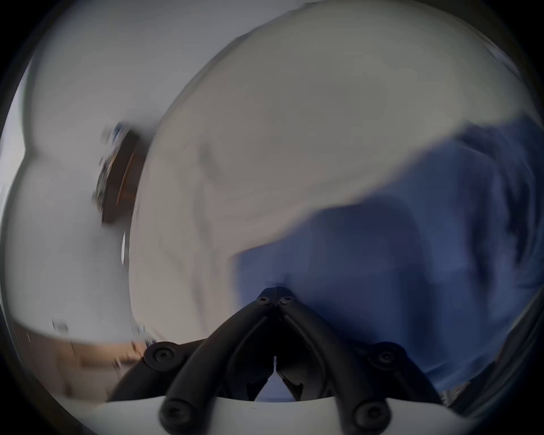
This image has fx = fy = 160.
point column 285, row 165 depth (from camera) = 6.1 inches
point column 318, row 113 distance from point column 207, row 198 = 7.2 inches
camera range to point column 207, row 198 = 8.8 inches
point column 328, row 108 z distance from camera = 5.4 inches
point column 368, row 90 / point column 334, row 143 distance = 3.2 inches
